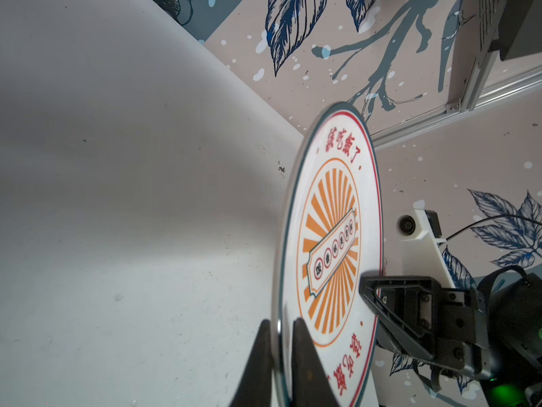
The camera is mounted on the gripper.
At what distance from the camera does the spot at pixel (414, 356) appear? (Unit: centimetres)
19.6 cm
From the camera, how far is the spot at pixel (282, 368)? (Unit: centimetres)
7.6 cm
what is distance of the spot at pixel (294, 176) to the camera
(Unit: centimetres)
8.8 cm
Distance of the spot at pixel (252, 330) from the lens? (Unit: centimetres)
28.5 cm
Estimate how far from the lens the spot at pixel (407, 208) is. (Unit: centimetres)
67.1 cm
